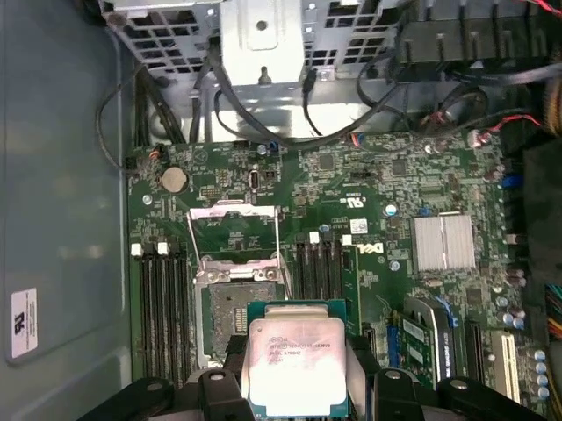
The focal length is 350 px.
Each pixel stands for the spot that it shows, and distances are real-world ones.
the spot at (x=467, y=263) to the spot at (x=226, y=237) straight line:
19 cm
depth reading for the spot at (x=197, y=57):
27 cm
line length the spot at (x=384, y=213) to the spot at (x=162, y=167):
18 cm
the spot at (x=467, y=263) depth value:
26 cm
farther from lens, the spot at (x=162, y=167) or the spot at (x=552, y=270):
the spot at (x=162, y=167)
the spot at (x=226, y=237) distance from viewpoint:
28 cm
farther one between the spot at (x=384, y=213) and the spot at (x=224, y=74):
the spot at (x=384, y=213)
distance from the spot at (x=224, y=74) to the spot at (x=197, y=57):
8 cm
